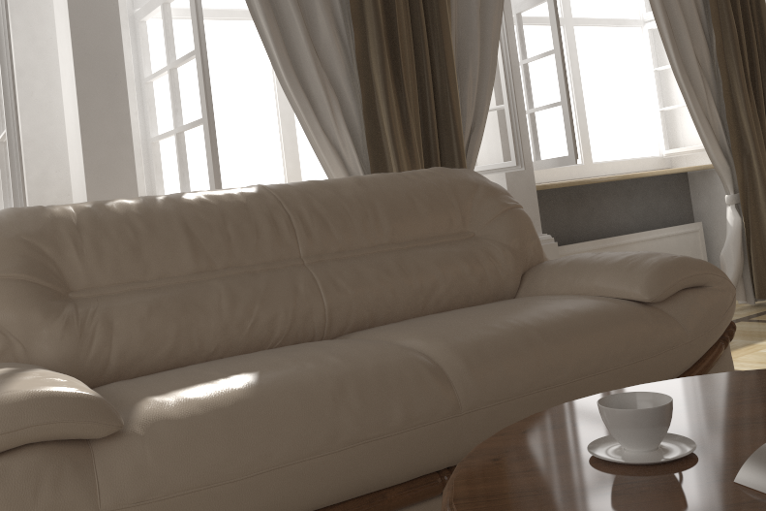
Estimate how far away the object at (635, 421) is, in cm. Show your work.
Edges: (598, 408), (672, 408)
True span: about 10.8 cm
Span in pixels = 672 - 598 = 74 px
Focal length: about 860 px
Distance = focal length * true span / span in pixels = 860 * 10.8 / 74 = 125.5 cm
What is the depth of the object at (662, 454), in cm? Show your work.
Edges: (588, 451), (696, 447)
True span: about 15.6 cm
Span in pixels = sqrt((696 - 588)^2 + (451 - 447)^2) = 108 px
Distance = focal length * true span / span in pixels = 860 * 15.6 / 108 = 124.2 cm
